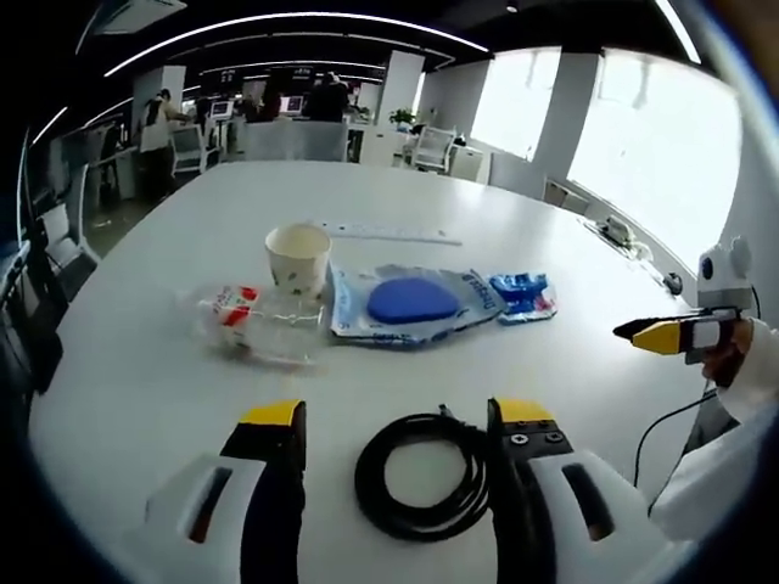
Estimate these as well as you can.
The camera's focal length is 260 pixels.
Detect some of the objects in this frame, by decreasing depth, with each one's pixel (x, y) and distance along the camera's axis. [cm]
1. green potted plant: [401, 117], 303.0 cm
2. office chair: [432, 149], 293.0 cm
3. computer monitor: [290, 105], 229.7 cm
4. computer monitor: [220, 111], 205.1 cm
5. white power strip: [335, 229], 43.9 cm
6. blue white plastic package: [528, 297], 36.7 cm
7. blue white plastic package: [480, 303], 31.3 cm
8. blue oval object: [404, 299], 30.5 cm
9. paper cup: [298, 253], 26.8 cm
10. clear plastic bottle: [263, 324], 19.3 cm

